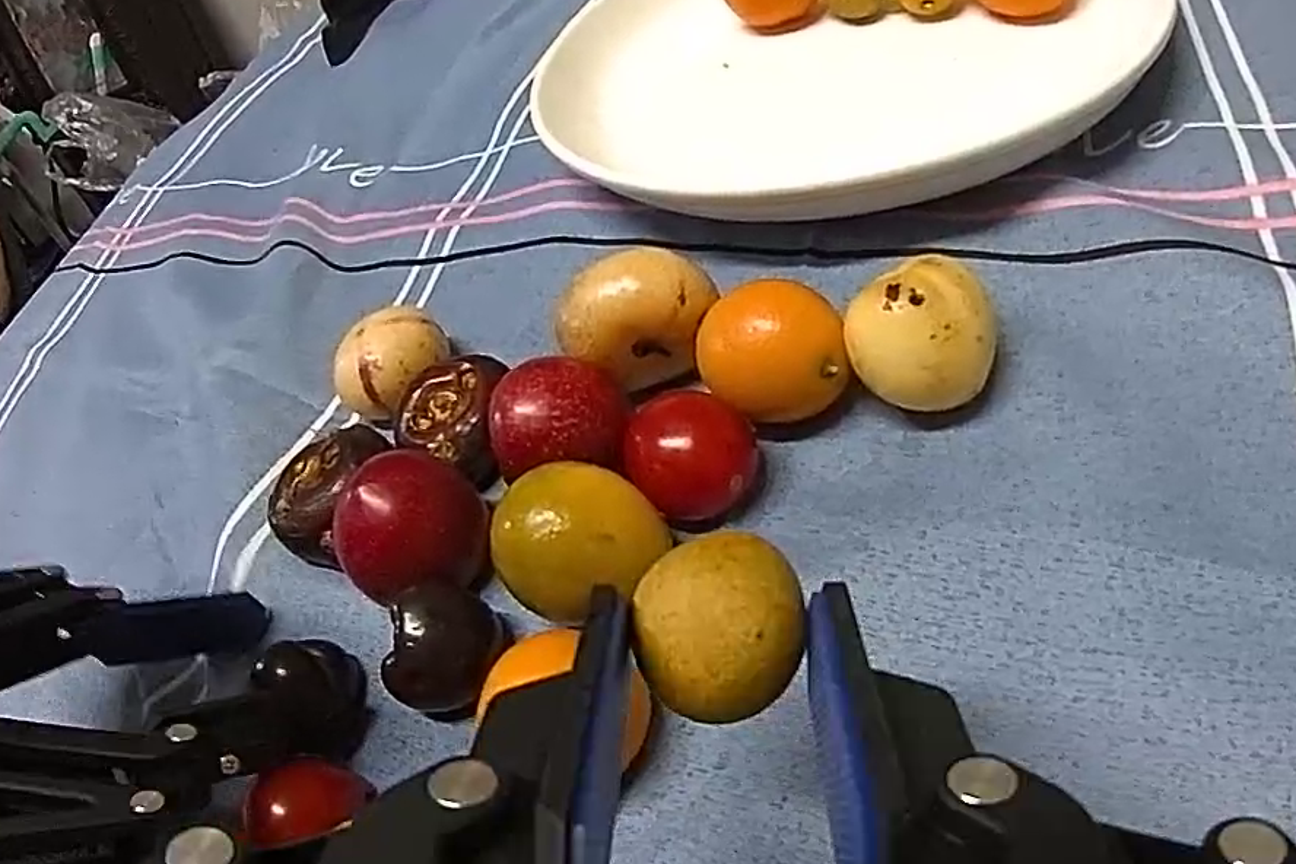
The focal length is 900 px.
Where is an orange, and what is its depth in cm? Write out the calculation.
Position in the image: (774, 358)
Endpoints: (699, 365), (842, 338)
Span in the image = √((842 - 699)² + (365 - 338)²) = 146 px
Actual span ≈ 3.7 cm
Distance from the camera = focal length · actual span / span in the image = 900 · 3.7 / 146 = 22.8 cm
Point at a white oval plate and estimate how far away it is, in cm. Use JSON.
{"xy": [660, 101], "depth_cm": 36.3}
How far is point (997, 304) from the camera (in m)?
0.238
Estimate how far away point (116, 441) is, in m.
0.339
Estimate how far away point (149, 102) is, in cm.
140.2
